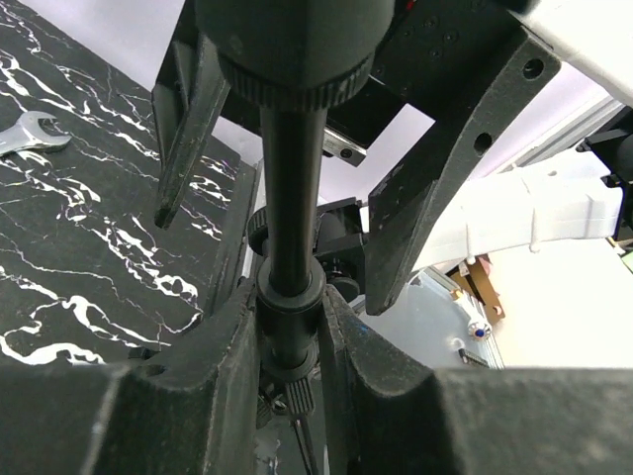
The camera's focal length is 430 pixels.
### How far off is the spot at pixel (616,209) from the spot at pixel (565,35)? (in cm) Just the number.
14.5

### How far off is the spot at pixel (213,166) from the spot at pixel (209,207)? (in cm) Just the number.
7.7

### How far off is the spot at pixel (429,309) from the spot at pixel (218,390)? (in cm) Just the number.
72.1

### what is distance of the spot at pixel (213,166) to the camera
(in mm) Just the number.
549

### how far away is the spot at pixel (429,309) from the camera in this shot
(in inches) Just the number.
29.5

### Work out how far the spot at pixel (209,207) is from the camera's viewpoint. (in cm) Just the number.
49.7

